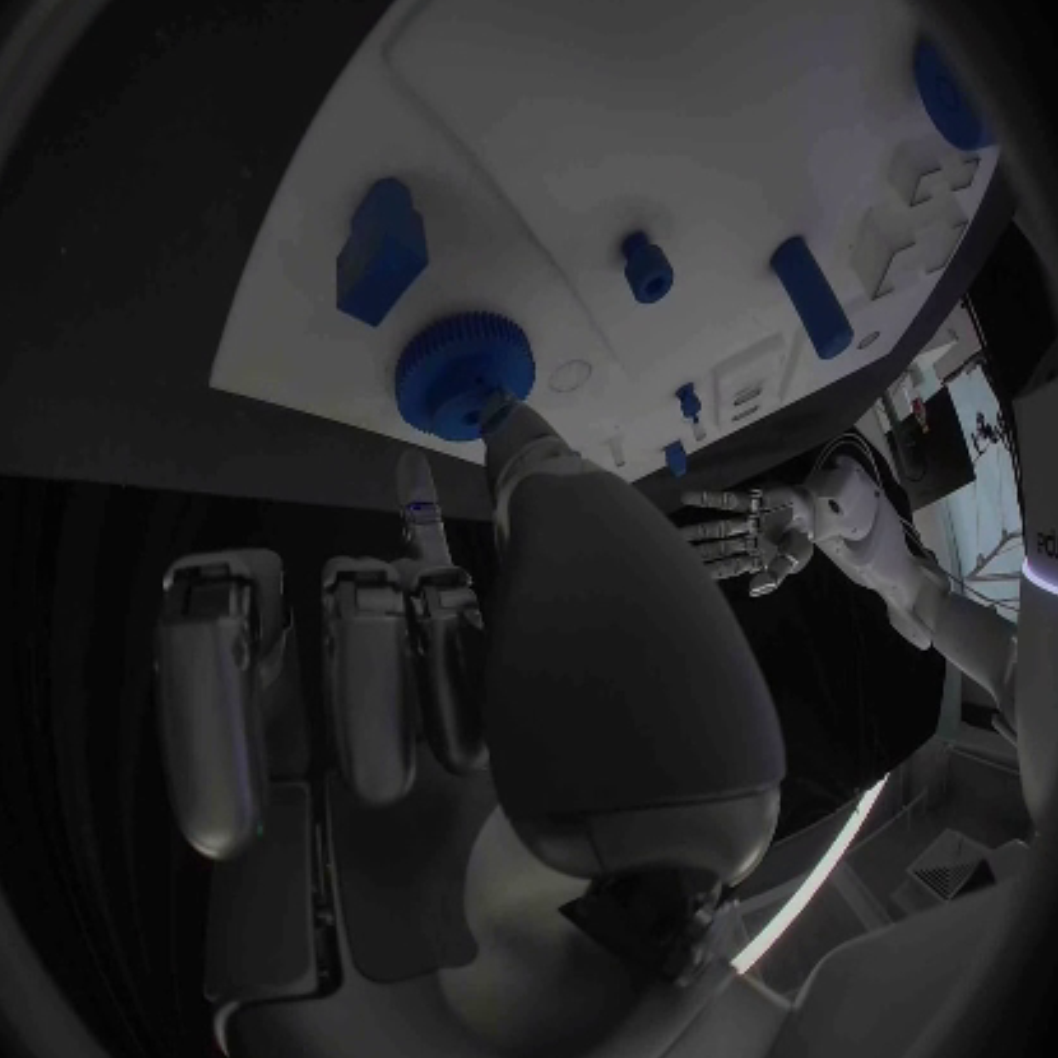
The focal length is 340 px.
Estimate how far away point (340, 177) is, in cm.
6.3
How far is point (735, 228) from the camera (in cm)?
8.1
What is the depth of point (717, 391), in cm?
20.7
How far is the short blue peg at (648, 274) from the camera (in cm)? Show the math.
Actual size ≈ 1.9 cm
Opposite edges: (631, 232), (660, 300)
Apparent size = √((660 - 631)² + (300 - 232)²) = 74 px
Distance = focal length · actual size / apparent size = 340 · 1.9 / 74 = 8.7 cm
